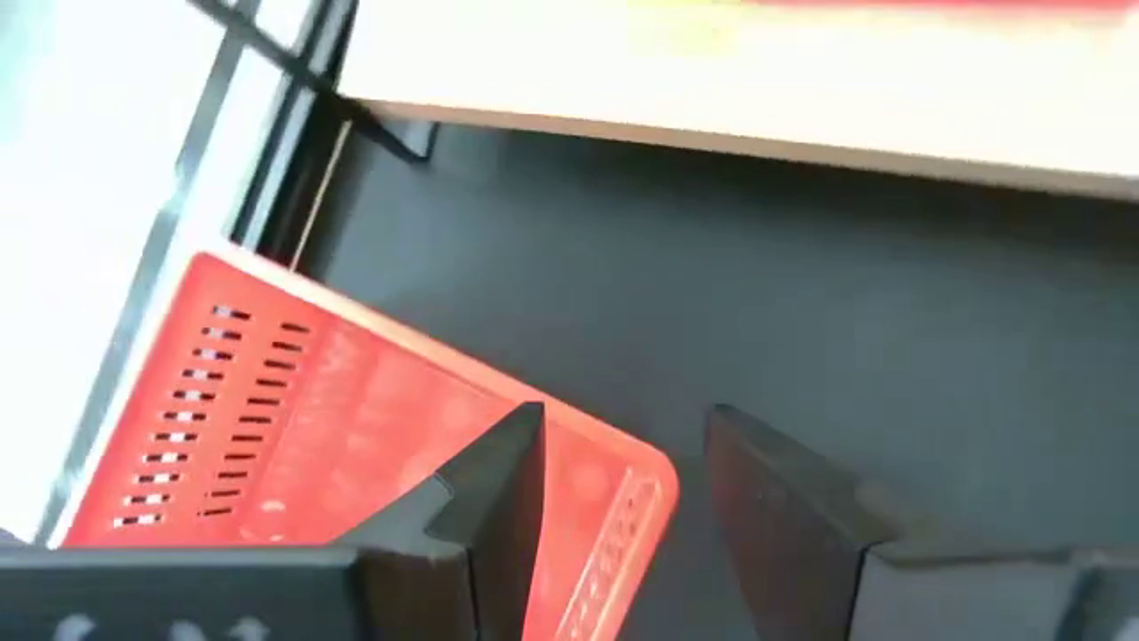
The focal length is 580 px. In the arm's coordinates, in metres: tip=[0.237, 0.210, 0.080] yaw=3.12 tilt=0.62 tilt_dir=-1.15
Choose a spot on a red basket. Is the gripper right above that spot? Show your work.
Red basket: pixel (356, 428)
Where the gripper would land: (676, 434)
Gap right in the image ≈ -0.112 m
Gap up in the image ≈ 0.003 m
Image right, in the arm's axes = (cos(yaw), sin(yaw)) = (cos(3.12), sin(3.12)) = (-1.000, 0.022)
Image up, in the arm's axes = (-sin(yaw), cos(yaw)) = (-0.022, -1.000)
Move = gap right * image right + gap up * image up = -0.112 * (-1.000, 0.022) + 0.003 * (-0.022, -1.000) = (0.112, -0.005) m
Goal = tip + move = (0.237, 0.210) + (0.112, -0.005) = (0.349, 0.205) m
Distance to move = sqrt(0.112^2 + (-0.005)^2) = 0.112 m
Lined up (within 0.02 m)? 0.112 >= 0.02, so no
